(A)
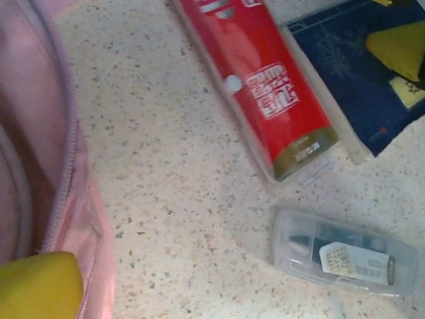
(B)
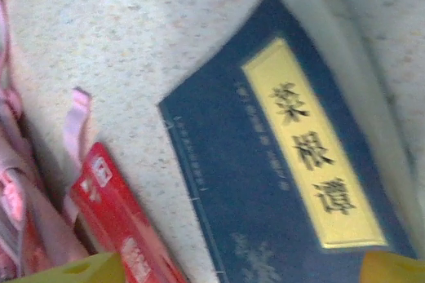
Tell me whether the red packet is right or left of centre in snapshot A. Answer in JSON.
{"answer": "right"}
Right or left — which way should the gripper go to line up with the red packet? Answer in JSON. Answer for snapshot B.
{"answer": "left"}
